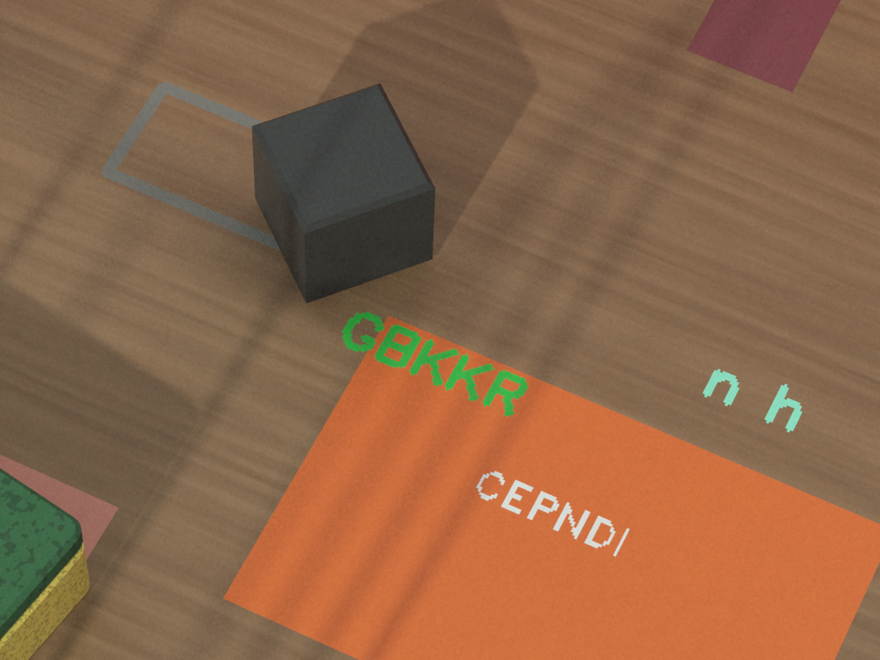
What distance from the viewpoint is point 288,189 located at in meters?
0.61

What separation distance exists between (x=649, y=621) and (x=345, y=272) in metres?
0.09

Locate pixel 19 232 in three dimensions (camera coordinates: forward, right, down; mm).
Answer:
(636, -86, -20)

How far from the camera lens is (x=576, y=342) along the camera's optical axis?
0.63m

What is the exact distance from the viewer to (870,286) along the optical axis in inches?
24.99

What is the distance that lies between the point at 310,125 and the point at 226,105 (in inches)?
1.64

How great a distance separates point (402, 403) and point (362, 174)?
4.6cm

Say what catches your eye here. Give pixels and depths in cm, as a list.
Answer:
- cube [343,192]: 61.0 cm

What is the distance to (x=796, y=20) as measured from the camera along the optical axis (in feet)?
2.20

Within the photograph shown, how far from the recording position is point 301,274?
2.043 ft

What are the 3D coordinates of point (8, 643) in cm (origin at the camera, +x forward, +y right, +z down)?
(57.1, -7.9, 5.8)

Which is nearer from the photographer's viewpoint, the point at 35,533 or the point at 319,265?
the point at 35,533

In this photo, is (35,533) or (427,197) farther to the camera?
(427,197)

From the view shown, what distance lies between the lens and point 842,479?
0.61m

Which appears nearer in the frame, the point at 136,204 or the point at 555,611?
the point at 555,611

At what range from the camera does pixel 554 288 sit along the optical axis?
63.2 centimetres

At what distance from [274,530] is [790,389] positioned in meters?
0.11

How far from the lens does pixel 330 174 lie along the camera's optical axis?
0.61m
